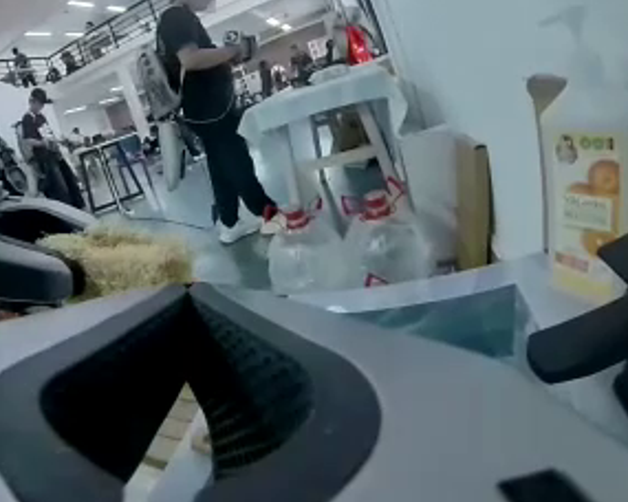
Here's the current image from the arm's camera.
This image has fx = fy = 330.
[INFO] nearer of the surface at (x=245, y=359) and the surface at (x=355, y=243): the surface at (x=245, y=359)
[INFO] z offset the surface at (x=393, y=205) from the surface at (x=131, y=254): 86.0 centimeters
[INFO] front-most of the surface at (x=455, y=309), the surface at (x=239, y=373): the surface at (x=239, y=373)
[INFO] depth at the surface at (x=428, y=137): 114.0 centimeters
